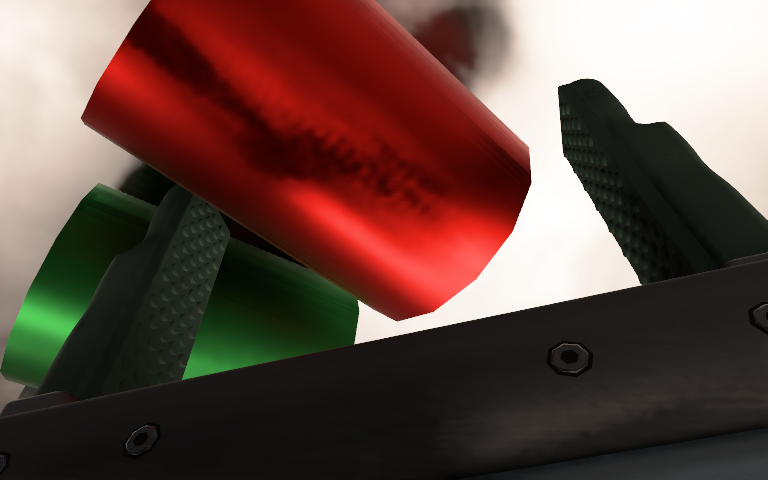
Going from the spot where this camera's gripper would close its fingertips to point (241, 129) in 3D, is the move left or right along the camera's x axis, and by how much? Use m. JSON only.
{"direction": "left", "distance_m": 0.027}

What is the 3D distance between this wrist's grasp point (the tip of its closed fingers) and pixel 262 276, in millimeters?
54

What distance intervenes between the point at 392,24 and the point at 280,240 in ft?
0.19

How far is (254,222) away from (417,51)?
2.18 inches

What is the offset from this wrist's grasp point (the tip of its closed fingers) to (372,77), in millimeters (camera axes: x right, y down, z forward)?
(-2, -14, -36)

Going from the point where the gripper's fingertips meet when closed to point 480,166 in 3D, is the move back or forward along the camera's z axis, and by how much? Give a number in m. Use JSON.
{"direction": "back", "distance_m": 0.021}

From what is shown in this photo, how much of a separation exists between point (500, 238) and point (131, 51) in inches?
3.46

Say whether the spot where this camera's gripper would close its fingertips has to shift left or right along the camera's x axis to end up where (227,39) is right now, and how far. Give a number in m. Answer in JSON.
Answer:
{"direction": "left", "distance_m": 0.028}

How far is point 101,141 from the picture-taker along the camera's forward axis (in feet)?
0.59

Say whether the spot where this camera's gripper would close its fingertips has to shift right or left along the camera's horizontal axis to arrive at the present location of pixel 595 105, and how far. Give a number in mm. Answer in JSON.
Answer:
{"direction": "right", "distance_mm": 49}

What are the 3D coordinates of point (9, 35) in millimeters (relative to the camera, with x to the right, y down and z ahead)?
(-109, -60, 160)

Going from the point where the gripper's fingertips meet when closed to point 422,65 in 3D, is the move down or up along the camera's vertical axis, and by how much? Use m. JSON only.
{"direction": "up", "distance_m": 0.020}

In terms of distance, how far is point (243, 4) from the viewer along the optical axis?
0.333 ft

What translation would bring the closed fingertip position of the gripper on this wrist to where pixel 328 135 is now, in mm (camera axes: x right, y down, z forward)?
(-11, -1, -38)

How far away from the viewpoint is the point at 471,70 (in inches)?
6.64

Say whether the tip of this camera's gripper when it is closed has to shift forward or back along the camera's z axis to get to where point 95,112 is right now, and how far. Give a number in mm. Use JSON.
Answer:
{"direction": "back", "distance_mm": 40}

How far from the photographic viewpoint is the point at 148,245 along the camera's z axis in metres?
0.13

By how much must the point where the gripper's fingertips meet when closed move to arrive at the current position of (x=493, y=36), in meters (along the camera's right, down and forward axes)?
(0.033, -0.040, 0.011)

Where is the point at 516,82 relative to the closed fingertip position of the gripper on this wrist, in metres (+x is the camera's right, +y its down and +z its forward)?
(0.042, -0.028, 0.020)

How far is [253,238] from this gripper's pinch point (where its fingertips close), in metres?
0.07
